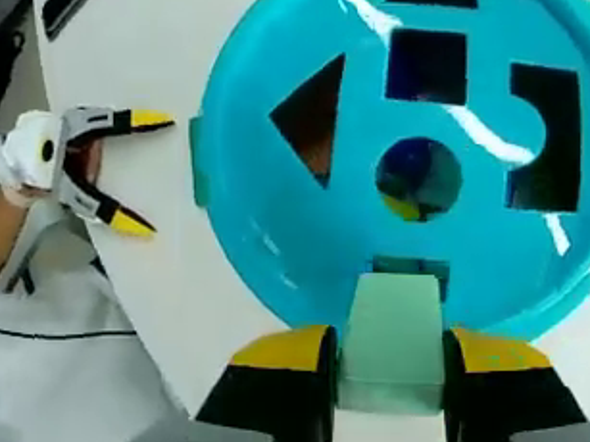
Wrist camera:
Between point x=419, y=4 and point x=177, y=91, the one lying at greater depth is point x=177, y=91.
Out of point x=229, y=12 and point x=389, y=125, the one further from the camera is point x=229, y=12.
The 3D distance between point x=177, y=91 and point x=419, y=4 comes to 0.329 metres.
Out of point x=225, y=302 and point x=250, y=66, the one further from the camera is point x=225, y=302.
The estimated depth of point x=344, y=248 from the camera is 0.165 metres.
